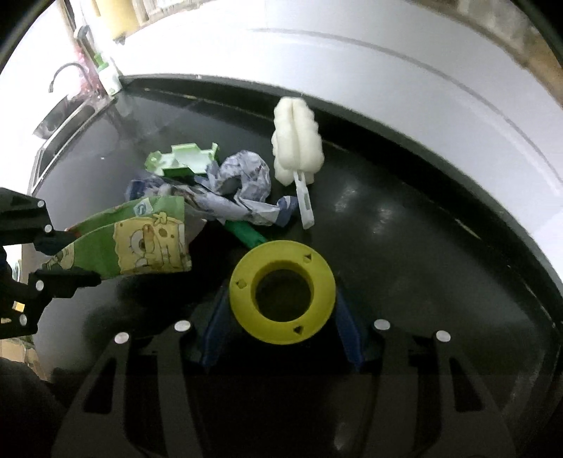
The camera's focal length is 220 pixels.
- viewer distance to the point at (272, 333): 9.8cm
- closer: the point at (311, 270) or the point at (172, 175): The point at (311, 270)
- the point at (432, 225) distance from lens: 16.6cm
